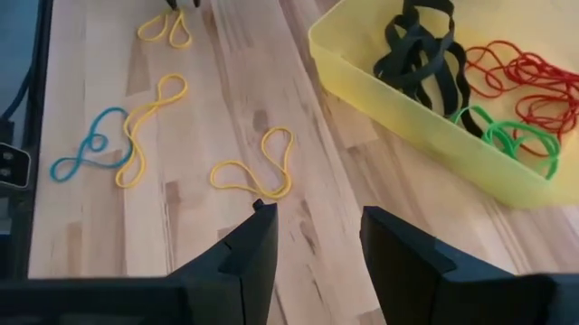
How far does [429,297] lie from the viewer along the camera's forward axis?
0.203ft

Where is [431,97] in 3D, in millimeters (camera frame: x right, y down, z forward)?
(143, -68, 309)

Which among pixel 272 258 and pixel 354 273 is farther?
pixel 354 273

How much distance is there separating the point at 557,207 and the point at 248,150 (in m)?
0.289

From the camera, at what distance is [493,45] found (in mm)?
326

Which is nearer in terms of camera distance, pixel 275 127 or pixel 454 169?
pixel 454 169

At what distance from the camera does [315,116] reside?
316 mm

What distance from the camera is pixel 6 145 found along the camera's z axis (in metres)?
0.290

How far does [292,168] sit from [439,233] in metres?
0.145

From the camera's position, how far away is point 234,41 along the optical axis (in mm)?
370

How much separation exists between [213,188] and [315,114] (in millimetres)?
130

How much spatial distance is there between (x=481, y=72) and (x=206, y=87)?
305 millimetres

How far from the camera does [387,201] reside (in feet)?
0.893

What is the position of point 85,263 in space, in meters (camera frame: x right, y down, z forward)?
(-0.197, 0.095, 0.276)

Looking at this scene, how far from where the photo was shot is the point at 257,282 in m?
0.071

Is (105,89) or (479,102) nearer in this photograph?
(479,102)

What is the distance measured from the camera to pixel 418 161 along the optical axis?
0.285 m

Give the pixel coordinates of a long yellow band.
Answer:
(144,111)
